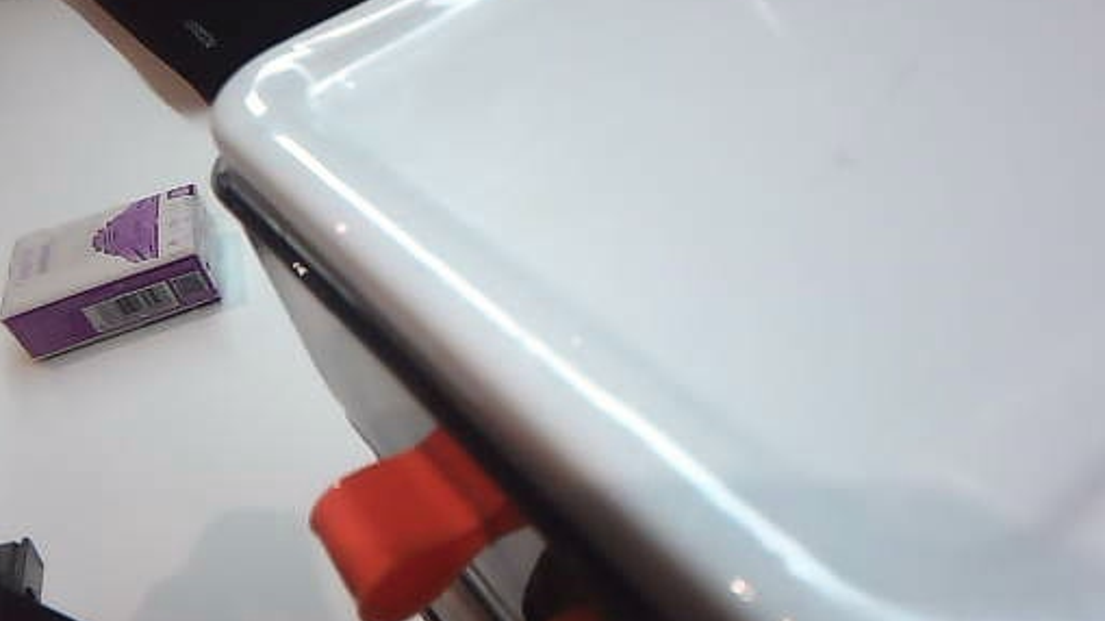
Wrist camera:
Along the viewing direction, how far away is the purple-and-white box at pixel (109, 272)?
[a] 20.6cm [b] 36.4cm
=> b
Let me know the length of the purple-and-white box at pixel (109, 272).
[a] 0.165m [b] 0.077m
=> b
